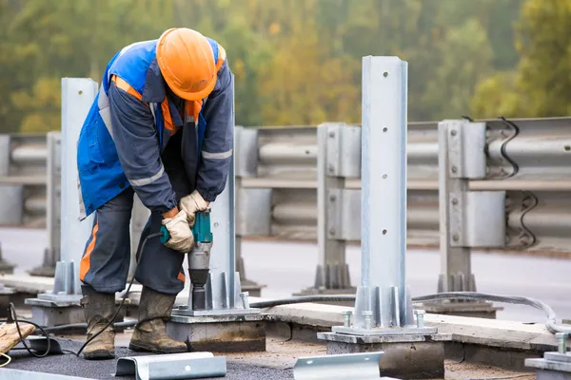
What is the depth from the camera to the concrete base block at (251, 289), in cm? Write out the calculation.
Edge pixels: (241, 281), (263, 288)
Real size parallel to the image plane ~ 19.5 cm
Size in the image = sqrt((263 - 241)**2 + (288 - 281)**2) = 23 px
Focal length ~ 2180 px
Distance from the camera = focal length * real size / size in the image = 2180 * 19.5 / 23 = 1848.3 cm
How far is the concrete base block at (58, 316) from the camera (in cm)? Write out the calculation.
Edge pixels: (31, 316), (84, 316)
Real size parallel to the image plane ~ 34.1 cm
Size in the image = 84 - 31 = 53 px
Distance from the camera = focal length * real size / size in the image = 2180 * 34.1 / 53 = 1402.6 cm
